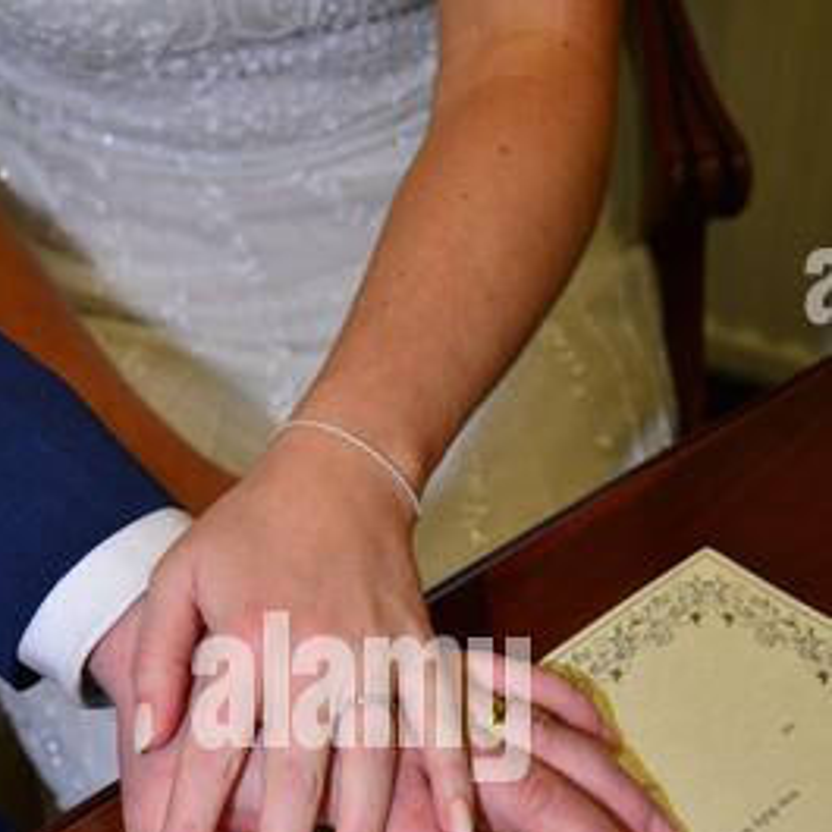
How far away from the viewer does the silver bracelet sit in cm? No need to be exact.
The depth is 84 cm.
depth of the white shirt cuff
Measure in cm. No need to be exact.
82 cm.
